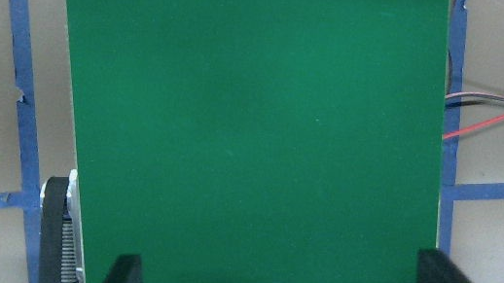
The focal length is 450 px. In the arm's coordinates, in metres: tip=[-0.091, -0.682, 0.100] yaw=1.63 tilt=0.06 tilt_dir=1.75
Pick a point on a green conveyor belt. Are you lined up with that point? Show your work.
Green conveyor belt: pixel (257, 7)
Where the gripper would land: (267, 229)
Offset right in the image: about -0.004 m
Offset up in the image: about 0.092 m
Image right, in the arm's axes = (cos(yaw), sin(yaw)) = (cos(1.63), sin(1.63)) = (-0.059, 0.998)
Image up, in the arm's axes = (-sin(yaw), cos(yaw)) = (-0.998, -0.059)
Move = offset right * image right + offset up * image up = -0.004 * (-0.059, 0.998) + 0.092 * (-0.998, -0.059) = (-0.092, -0.009) m
New position = tip + move = (-0.091, -0.682) + (-0.092, -0.009) = (-0.183, -0.691) m
Length of the move = sqrt((-0.092)^2 + (-0.009)^2) = 0.092 m
Lined up (within 0.02 m)? 0.092 >= 0.02, so no
